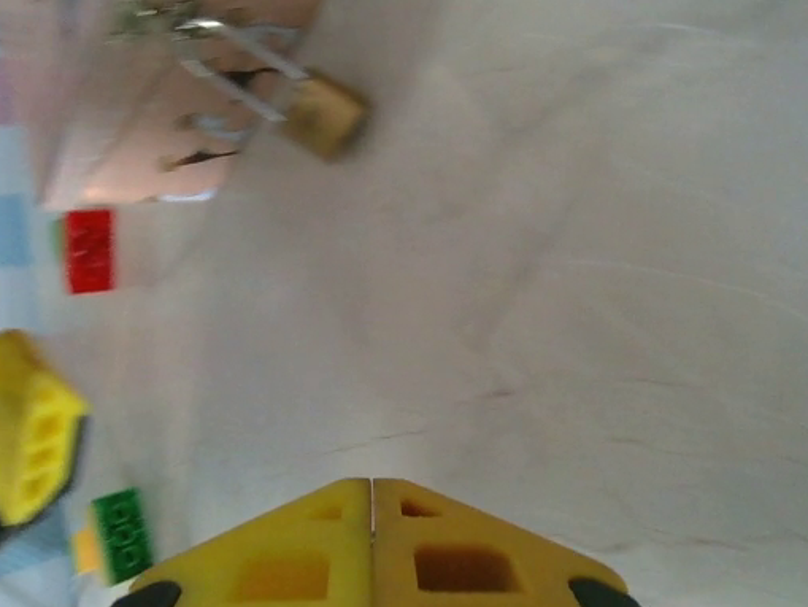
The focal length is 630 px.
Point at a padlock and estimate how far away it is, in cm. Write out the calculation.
Pixel: (326, 113)
Edges: (176, 25), (353, 134)
Span in pixels = √((353 - 176)² + (134 - 25)²) = 208 px
Actual span ≈ 7.7 cm
Depth = focal length × actual span / span in pixels = 630 × 7.7 / 208 = 23.3 cm
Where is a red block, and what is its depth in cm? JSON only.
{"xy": [89, 228], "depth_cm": 45.6}
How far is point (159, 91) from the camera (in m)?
0.255
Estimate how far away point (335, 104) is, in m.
0.228
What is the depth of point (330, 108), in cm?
22.9
